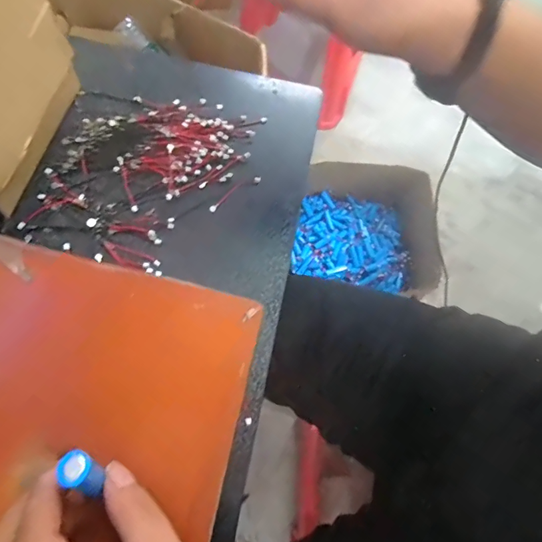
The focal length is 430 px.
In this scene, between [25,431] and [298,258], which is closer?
[25,431]

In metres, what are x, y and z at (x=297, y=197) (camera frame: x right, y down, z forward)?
(0.026, -0.073, 0.421)

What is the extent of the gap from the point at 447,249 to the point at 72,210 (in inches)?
41.02

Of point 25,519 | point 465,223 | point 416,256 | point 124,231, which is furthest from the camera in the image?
point 465,223

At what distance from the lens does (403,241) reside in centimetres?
103.8

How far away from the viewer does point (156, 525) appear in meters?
0.204

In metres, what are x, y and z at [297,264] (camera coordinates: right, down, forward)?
(0.058, -0.015, 0.931)

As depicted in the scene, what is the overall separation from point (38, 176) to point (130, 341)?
0.239m

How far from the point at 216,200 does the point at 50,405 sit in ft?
0.774

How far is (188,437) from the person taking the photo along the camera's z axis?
0.240 meters

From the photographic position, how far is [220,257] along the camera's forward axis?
39.8cm

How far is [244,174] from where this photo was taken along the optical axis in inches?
16.55

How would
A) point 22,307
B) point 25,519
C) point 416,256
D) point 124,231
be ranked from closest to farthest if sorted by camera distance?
1. point 25,519
2. point 22,307
3. point 124,231
4. point 416,256

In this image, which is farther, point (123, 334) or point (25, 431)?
point (123, 334)

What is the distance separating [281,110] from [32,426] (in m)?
0.359

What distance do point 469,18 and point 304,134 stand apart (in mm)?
209

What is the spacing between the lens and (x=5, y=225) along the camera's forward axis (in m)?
0.380

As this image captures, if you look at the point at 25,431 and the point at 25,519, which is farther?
the point at 25,431

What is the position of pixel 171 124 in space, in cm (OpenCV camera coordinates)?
(-10.1, -14.8, 42.3)

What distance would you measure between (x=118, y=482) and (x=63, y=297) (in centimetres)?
11.5

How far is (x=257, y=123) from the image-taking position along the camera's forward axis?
43.7 centimetres

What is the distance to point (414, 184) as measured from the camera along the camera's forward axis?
0.938 metres

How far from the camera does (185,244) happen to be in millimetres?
397
